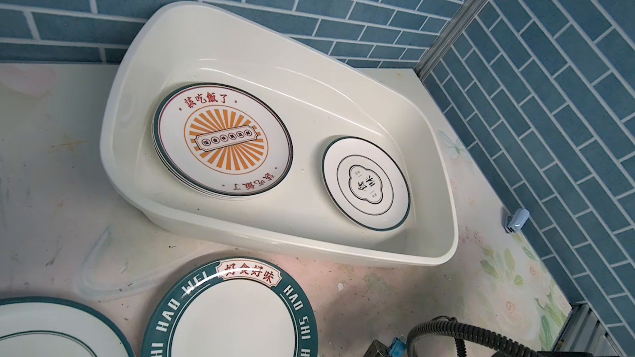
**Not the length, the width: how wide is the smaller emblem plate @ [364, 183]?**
18.1cm

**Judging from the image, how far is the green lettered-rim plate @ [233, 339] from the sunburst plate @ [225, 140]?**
24.7cm

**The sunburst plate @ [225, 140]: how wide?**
17.8cm

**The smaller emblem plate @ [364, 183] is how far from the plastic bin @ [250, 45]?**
27.5cm

